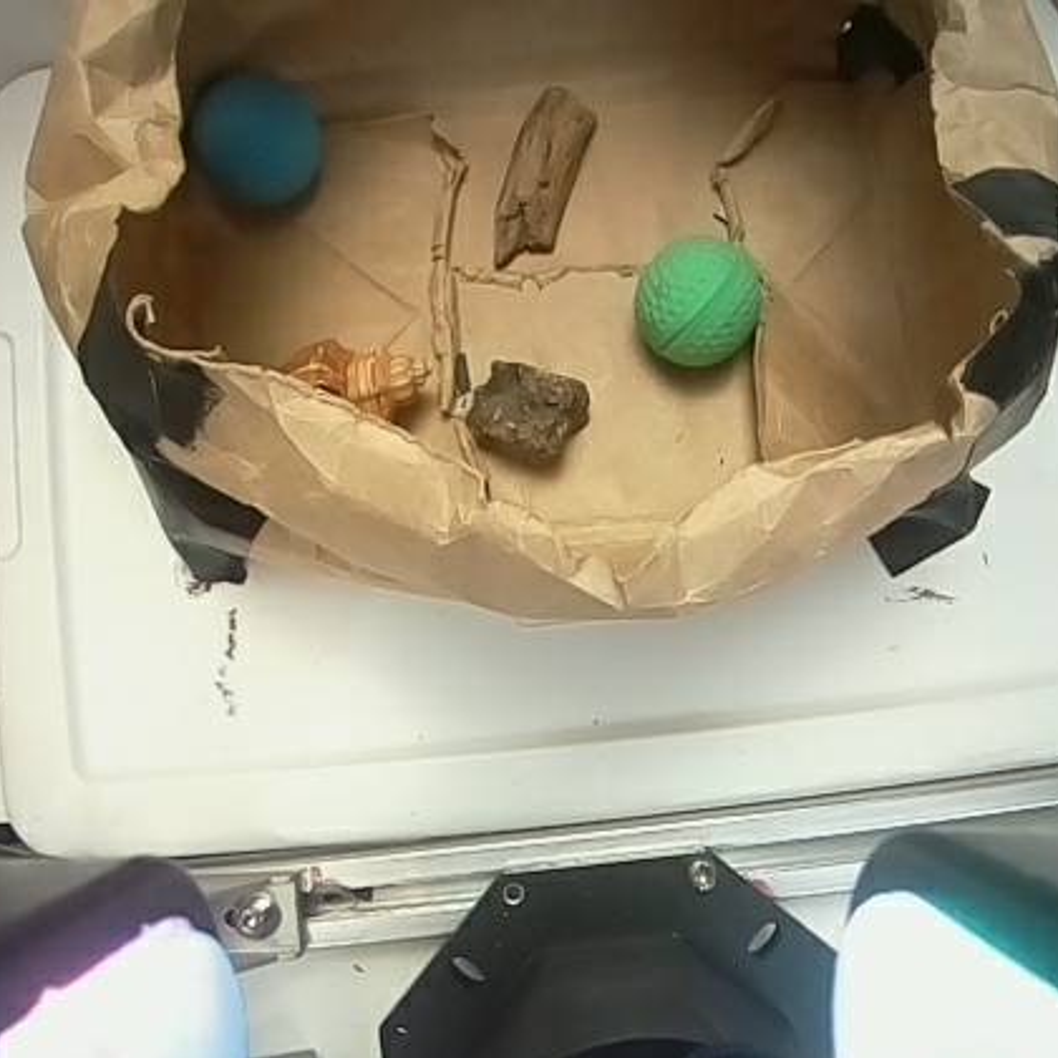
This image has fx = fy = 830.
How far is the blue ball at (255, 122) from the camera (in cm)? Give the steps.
Physical span ≈ 4.1 cm
Edges: (255, 74), (255, 205)
Span in the image = 205 − 74 = 131 px
Distance from the camera = focal length × physical span ÷ span in the image = 830 × 4.1 ÷ 131 = 26.0 cm
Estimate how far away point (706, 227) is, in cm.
28.6
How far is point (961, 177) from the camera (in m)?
0.17
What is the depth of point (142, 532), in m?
0.28
